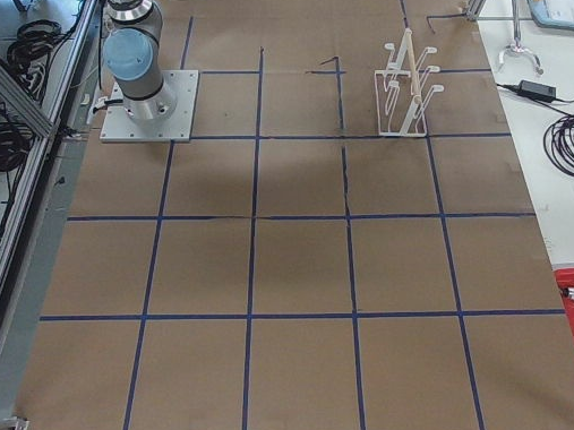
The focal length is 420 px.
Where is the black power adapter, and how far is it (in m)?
(528, 87), 1.329 m
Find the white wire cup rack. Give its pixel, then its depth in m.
(404, 93), 1.237 m
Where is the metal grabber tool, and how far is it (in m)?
(517, 46), 1.432 m
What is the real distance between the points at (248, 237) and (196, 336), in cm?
25.0
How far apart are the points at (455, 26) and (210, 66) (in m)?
0.820
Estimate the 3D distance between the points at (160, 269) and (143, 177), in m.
0.262
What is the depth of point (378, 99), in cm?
123.5
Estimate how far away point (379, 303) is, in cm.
95.5
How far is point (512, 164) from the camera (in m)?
1.129
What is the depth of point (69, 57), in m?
2.217
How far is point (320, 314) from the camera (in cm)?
94.8
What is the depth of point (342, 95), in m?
1.254
